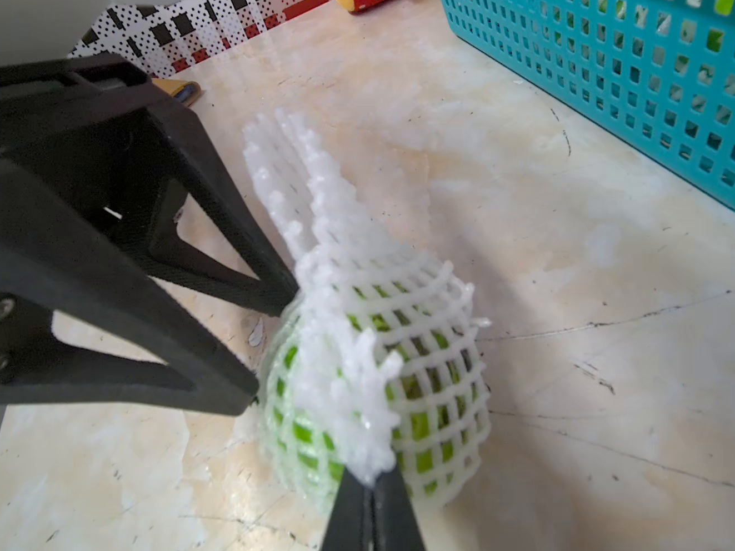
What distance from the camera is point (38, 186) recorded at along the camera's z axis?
79 millimetres

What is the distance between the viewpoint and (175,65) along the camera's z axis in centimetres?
50.8

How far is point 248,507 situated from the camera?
15.8 centimetres

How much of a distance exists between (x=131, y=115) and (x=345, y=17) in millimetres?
403

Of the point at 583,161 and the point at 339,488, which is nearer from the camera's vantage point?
the point at 339,488

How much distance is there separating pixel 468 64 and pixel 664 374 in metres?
0.258

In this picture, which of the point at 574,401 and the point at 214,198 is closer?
the point at 214,198

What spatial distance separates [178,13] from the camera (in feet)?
1.553

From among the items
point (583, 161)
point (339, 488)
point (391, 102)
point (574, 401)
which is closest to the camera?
point (339, 488)

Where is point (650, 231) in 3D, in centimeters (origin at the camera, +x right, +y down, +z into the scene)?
(13.7, -2.0, 18.2)

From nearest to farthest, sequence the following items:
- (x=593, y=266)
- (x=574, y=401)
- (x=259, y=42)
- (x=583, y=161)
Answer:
(x=574, y=401)
(x=593, y=266)
(x=583, y=161)
(x=259, y=42)

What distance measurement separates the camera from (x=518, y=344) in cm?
16.8

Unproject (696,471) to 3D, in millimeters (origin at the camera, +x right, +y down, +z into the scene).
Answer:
(110, 61, 130)

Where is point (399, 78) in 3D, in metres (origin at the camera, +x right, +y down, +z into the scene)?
(0.028, -0.162, 0.323)

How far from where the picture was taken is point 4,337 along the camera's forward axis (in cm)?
9.1

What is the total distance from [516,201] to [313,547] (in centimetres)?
18.5

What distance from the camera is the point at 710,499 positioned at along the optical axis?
0.410 feet

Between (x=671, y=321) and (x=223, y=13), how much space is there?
582mm

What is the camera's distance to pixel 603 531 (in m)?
0.127

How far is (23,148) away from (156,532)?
0.497ft

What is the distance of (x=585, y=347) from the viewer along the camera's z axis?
0.160m

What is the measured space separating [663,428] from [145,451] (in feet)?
0.726

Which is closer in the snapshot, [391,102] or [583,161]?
[583,161]
